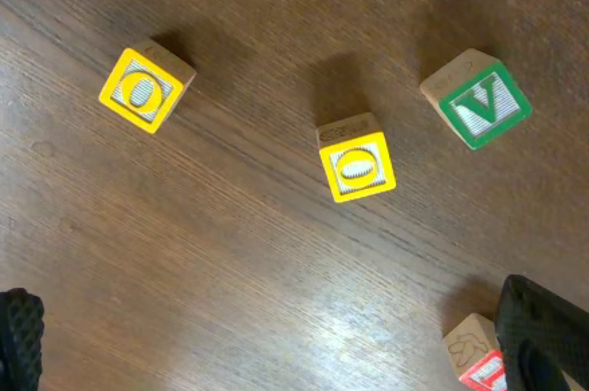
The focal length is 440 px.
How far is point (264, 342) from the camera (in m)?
0.292
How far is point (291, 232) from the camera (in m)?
0.256
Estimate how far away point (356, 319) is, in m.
0.277
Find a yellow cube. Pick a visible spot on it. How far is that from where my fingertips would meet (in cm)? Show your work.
Where the fingertips would meet: pixel (250, 311), depth ~ 9.5 cm
Yellow cube: pixel (352, 141), depth ~ 19.9 cm
Forward = object depth - fingertip depth = 19.9 - 9.5 = 10.4 cm
Right of the fingertips ~ 4.5 cm
Down from the fingertips ~ -4.1 cm
Total distance = sqrt(forward**2 + right**2 + down**2) = sqrt(10.4**2 + 4.5**2 + (-4.1)**2) = 12.1 cm
